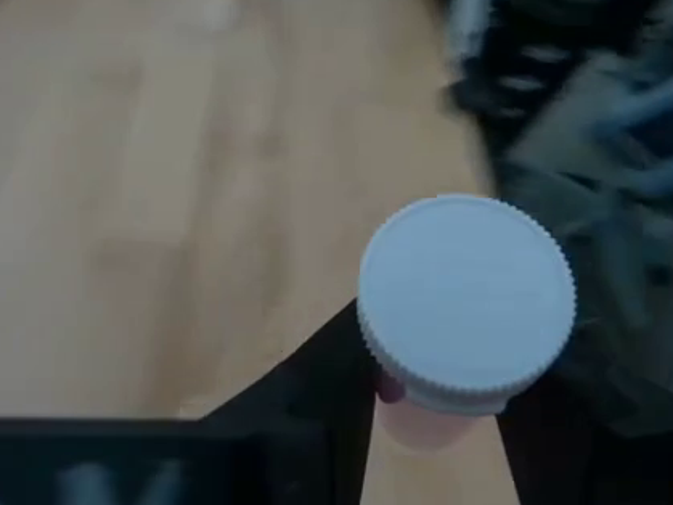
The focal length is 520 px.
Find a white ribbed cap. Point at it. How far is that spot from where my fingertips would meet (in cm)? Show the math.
Where the fingertips would meet: at (437, 326), depth ≈ 11.0 cm
White ribbed cap: at (466, 291), depth ≈ 6.9 cm
Ahead = object depth − fingertip depth = 6.9 − 11.0 = -4.1 cm
Right of the fingertips ≈ 0.0 cm
Down from the fingertips ≈ -1.2 cm
Total distance = √(ahead² + right² + down²) = √((-4.1)² + 0.0² + (-1.2)²) = 4.3 cm
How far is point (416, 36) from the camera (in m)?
0.484
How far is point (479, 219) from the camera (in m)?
0.074
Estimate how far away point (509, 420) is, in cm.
9.0
